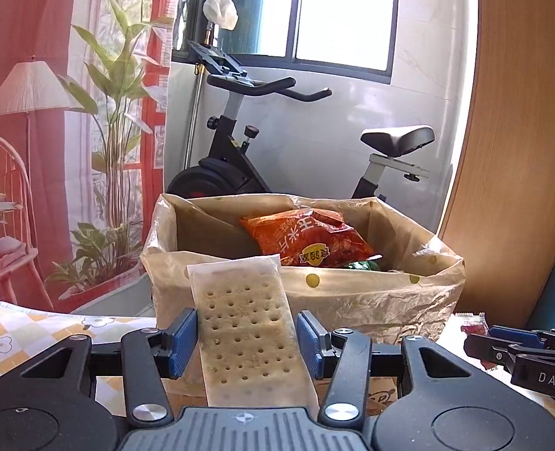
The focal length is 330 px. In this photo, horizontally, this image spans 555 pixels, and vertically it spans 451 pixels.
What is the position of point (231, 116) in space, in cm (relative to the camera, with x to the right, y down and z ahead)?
(-17.1, -41.5, 119.1)

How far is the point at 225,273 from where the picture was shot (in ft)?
0.491

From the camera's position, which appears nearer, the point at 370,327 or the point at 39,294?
the point at 370,327

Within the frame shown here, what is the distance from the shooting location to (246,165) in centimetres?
121.0

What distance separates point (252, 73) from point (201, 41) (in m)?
0.421

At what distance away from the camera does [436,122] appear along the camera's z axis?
1098mm

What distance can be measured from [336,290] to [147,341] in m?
0.173

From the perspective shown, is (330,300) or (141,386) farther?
(330,300)

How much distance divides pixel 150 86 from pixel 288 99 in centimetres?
64.1

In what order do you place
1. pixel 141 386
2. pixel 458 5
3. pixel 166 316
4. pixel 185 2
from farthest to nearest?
1. pixel 185 2
2. pixel 458 5
3. pixel 166 316
4. pixel 141 386

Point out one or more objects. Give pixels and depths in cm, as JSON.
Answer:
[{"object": "orange foil snack bag", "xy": [309, 236], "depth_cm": 33.0}, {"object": "cracker pack", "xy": [247, 328], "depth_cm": 13.3}]

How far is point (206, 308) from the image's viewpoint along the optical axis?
0.138m

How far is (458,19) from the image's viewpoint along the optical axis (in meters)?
0.934

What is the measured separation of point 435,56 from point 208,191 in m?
1.064

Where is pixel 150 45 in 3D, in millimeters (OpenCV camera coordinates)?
(-368, -549, 822)

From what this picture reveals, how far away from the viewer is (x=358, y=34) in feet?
4.166

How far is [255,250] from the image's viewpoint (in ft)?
1.360

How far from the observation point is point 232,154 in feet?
4.003
